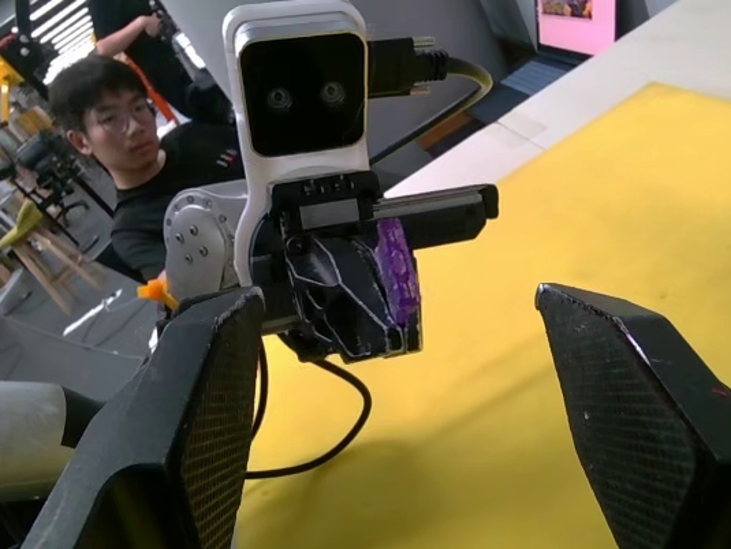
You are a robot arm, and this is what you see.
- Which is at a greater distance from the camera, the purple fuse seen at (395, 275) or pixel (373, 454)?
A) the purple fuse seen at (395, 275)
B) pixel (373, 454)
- B
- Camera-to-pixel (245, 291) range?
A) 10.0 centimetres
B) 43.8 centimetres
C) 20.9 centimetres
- A
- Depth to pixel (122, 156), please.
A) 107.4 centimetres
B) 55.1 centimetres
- A
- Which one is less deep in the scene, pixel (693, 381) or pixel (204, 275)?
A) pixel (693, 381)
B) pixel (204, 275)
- A
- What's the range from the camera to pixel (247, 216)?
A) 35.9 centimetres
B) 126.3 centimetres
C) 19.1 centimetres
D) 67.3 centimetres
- C
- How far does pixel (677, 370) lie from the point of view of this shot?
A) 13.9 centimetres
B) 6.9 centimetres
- B
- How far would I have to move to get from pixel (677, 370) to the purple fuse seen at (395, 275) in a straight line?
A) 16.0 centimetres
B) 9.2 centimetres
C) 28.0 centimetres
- B
